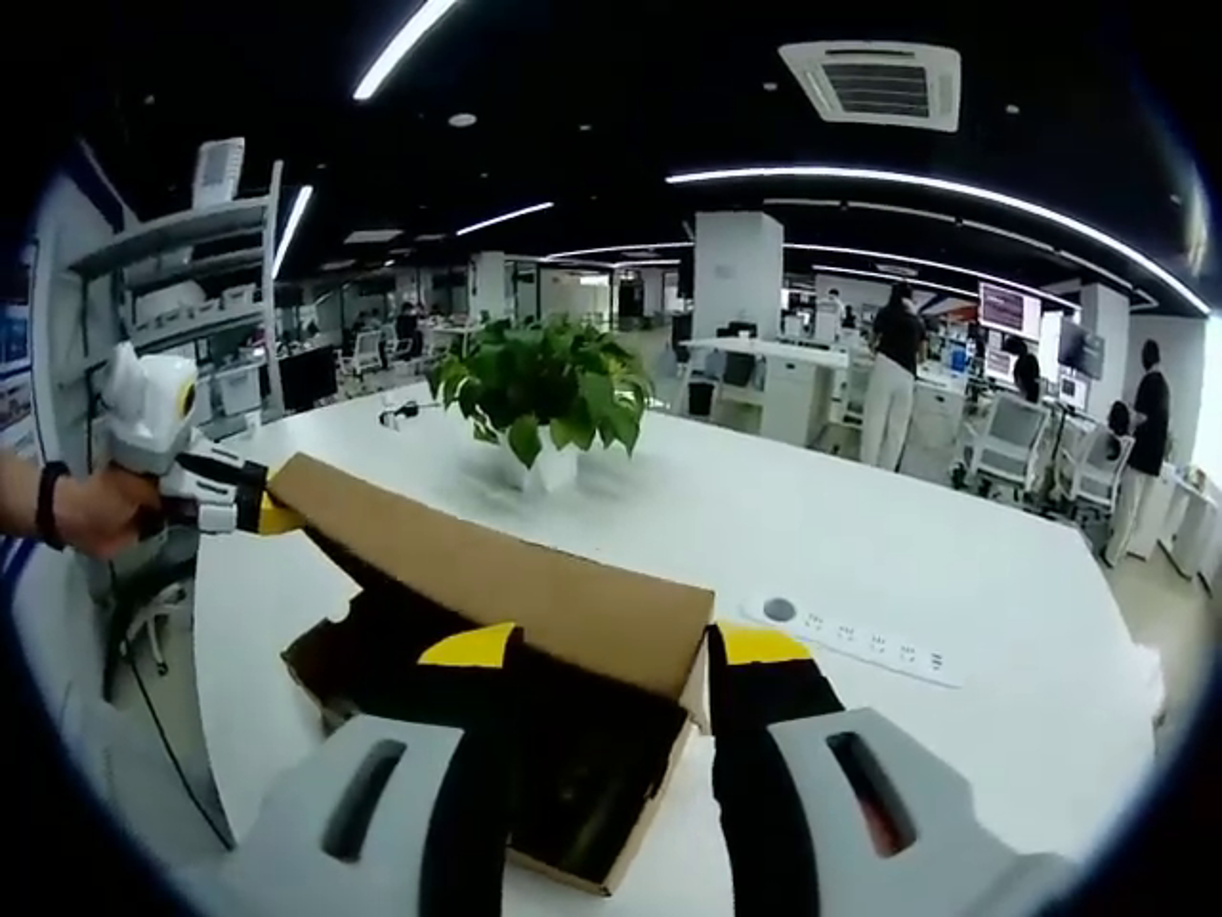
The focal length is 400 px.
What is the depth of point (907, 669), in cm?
29.5
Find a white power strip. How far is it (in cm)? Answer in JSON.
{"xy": [867, 644], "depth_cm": 34.2}
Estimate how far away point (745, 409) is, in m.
4.178
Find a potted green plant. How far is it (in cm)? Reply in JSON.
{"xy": [541, 390], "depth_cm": 58.4}
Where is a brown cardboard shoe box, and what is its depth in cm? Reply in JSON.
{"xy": [613, 660], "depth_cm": 10.4}
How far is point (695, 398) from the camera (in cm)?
394.7
